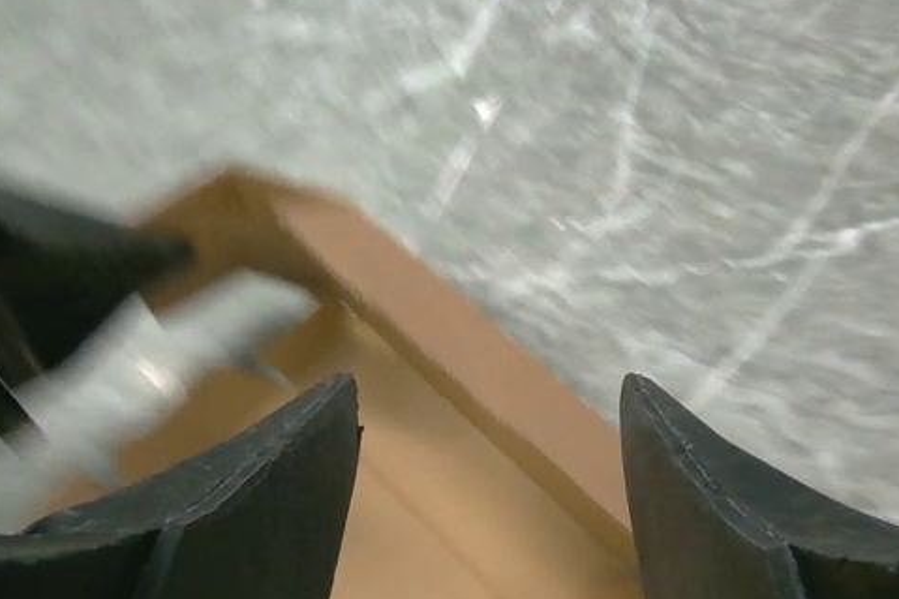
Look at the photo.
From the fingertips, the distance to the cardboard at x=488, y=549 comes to 22.3 cm.
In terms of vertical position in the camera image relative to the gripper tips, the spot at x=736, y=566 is further down.
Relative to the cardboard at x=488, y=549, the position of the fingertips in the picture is higher.
